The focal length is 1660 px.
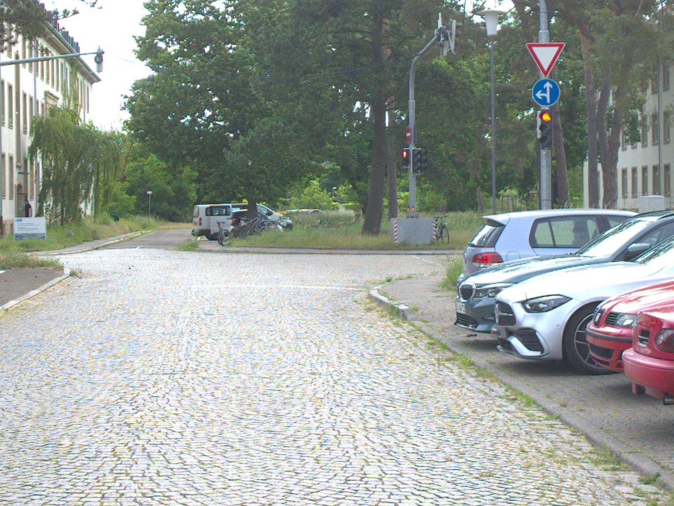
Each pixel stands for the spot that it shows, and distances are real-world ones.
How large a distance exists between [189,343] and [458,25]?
1362 inches

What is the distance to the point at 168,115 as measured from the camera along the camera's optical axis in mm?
76634

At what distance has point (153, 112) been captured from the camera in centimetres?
7854

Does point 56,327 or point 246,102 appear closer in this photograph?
point 56,327

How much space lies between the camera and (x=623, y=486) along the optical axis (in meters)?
9.63

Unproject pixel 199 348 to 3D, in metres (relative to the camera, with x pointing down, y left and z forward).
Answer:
(1.01, 1.47, 17.65)

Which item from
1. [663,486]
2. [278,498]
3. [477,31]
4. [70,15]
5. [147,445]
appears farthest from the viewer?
[477,31]

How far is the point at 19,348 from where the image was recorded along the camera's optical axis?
58.6 ft

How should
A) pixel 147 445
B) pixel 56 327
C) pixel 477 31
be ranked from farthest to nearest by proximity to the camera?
1. pixel 477 31
2. pixel 56 327
3. pixel 147 445

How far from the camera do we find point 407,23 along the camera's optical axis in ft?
216

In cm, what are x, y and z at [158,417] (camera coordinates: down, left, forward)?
(116, 127, 1180)

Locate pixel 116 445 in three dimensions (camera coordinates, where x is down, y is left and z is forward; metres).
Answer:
(1.19, 1.37, 10.33)

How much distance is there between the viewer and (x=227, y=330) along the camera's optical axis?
65.1 feet

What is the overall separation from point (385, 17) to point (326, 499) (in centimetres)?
5322

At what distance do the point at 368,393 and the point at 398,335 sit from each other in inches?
260

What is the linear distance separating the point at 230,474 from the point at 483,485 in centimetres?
143

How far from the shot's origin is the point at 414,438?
36.0 feet

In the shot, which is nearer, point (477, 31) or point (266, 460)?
point (266, 460)

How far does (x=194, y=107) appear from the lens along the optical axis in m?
77.5

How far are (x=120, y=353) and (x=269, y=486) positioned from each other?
8.32 meters

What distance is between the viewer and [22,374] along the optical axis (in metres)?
15.2

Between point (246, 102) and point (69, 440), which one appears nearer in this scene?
point (69, 440)

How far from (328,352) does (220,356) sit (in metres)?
1.35
